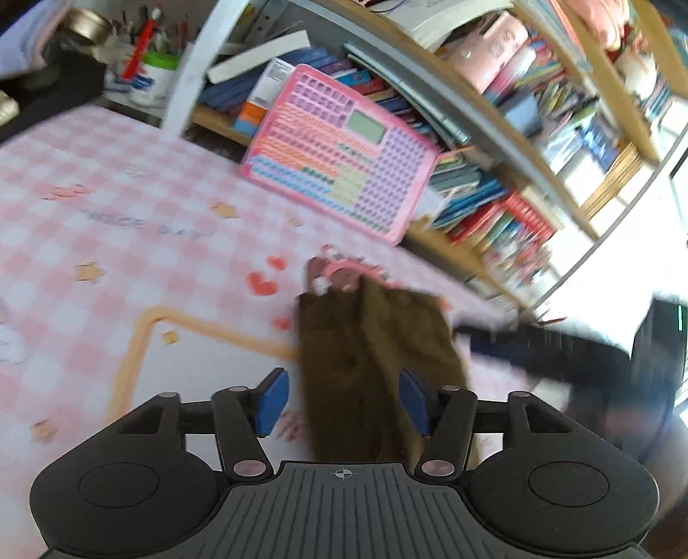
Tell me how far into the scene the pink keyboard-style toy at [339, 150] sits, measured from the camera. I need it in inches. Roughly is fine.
approx. 19 in

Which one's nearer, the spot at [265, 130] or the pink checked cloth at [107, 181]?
the pink checked cloth at [107, 181]

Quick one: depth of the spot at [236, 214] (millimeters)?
approx. 384 mm

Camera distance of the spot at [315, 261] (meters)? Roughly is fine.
approx. 0.41 m

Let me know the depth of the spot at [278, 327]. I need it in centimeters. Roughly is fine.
approx. 30 cm

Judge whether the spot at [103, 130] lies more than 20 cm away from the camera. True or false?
true

